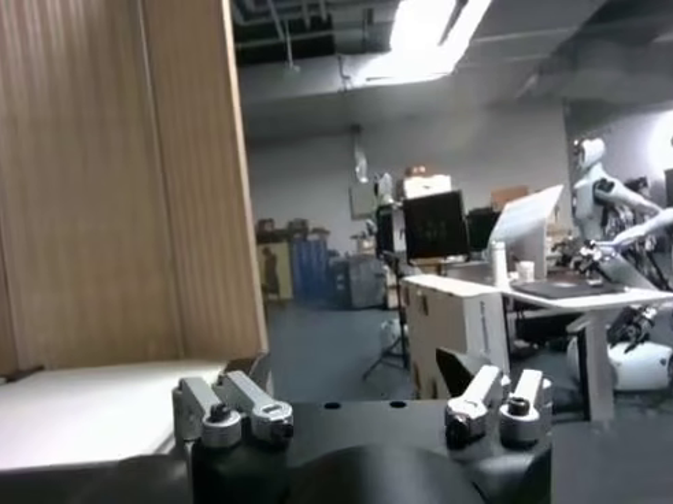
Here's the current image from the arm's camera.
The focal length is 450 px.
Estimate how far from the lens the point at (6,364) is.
1.43 m or so.
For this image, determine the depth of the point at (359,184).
I'd estimate 6.84 m.
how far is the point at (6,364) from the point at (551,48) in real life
I'd say 6.89 m.
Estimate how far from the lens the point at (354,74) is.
The depth is 6.25 m.
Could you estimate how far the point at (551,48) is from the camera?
It's about 6.10 m away.
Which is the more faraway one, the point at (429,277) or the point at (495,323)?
The point at (429,277), by depth.
